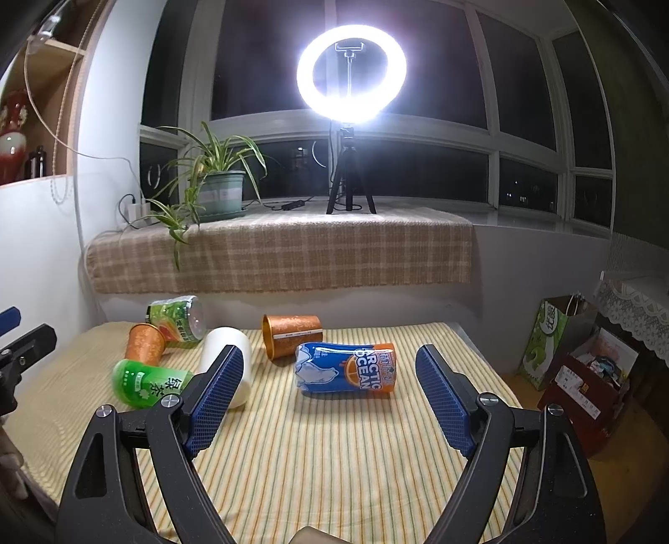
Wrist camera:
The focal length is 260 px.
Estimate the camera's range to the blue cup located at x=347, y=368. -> 0.293m
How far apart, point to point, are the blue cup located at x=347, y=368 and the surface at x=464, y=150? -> 1.337m
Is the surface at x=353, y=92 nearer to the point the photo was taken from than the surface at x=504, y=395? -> no
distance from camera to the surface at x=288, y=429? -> 0.258m
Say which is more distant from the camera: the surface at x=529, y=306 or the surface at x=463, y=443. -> the surface at x=529, y=306
